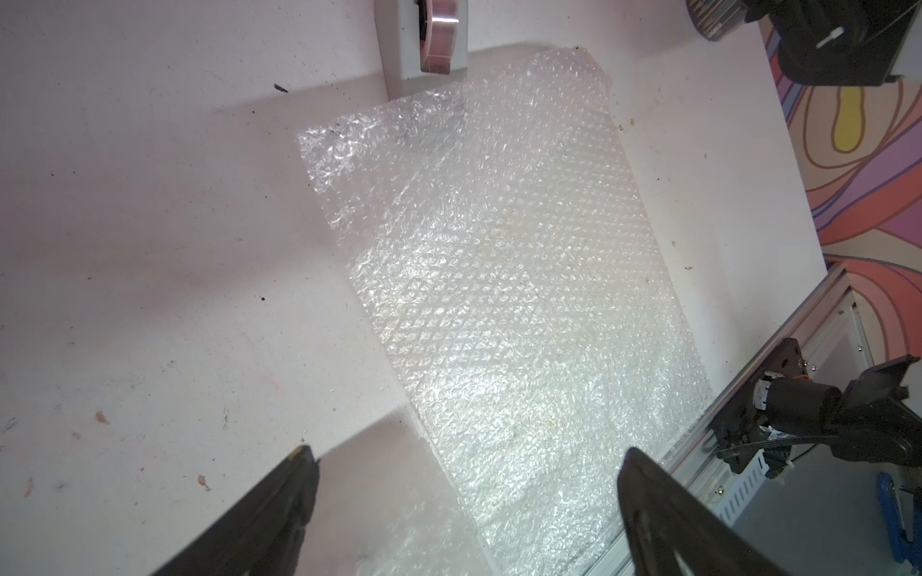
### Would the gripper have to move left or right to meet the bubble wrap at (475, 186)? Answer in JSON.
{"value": "right"}

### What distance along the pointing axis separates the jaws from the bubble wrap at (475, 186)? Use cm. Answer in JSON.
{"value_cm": 21.4}

